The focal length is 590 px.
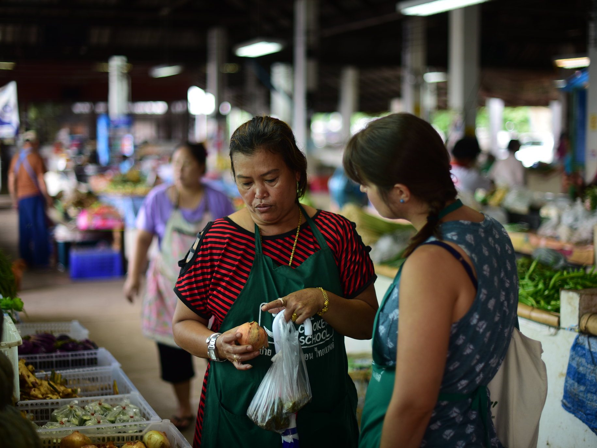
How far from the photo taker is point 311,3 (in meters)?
11.4

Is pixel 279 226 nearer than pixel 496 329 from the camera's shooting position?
No

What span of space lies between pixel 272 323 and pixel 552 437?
2.03 metres

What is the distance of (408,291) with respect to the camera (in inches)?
50.5

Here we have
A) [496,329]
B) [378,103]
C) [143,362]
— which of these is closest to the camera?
[496,329]

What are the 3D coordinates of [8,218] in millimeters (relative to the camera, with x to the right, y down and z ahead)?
(-6611, -119, 13408)

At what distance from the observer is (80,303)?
22.4ft

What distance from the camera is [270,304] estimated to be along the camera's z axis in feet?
5.36

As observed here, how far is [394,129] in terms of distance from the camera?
1.34 m

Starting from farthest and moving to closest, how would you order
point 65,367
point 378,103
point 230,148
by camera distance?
point 378,103, point 65,367, point 230,148

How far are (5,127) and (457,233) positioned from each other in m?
11.2

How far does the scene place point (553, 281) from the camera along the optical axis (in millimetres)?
3288

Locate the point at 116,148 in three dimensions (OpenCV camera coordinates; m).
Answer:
(-5.07, -2.09, 16.34)

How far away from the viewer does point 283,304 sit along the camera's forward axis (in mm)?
1649

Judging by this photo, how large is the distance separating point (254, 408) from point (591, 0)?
7614 millimetres

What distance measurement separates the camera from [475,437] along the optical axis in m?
1.46

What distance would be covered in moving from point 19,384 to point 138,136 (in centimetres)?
2551

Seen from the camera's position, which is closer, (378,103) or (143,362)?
(143,362)

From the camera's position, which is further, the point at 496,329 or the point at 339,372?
the point at 339,372

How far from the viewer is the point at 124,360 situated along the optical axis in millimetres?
5010

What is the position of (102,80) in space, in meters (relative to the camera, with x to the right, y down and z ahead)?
(-7.00, -5.14, 21.01)

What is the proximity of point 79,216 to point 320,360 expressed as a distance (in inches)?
291

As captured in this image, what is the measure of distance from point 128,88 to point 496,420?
68.8 feet
